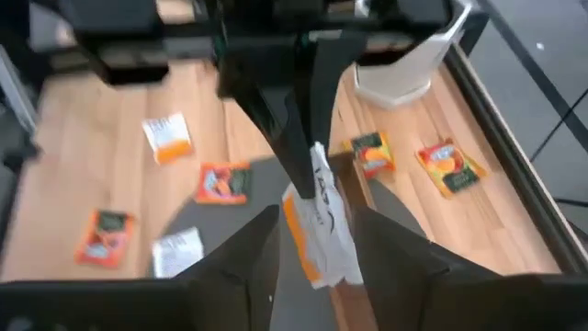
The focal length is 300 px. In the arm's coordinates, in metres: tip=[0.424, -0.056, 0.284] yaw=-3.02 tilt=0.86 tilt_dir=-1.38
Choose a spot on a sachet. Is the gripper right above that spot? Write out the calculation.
Sachet: pixel (321, 225)
Where the gripper would land: (319, 245)
Gap right in the image ≈ 0.001 m
Gap up in the image ≈ 0.009 m
Image right, in the arm's axes = (cos(yaw), sin(yaw)) = (cos(-3.02), sin(-3.02)) = (-0.993, -0.121)
Image up, in the arm's axes = (-sin(yaw), cos(yaw)) = (0.121, -0.993)
Move = gap right × image right + gap up × image up = 0.001 × (-0.993, -0.121) + 0.009 × (0.121, -0.993) = (0.000, -0.009) m
Goal = tip + move = (0.424, -0.056) + (0.000, -0.009) = (0.424, -0.065) m
Distance to move = √(0.000² + (-0.009)²) = 0.009 m
Lined up (within 0.02 m)? 0.009 < 0.02, so yes
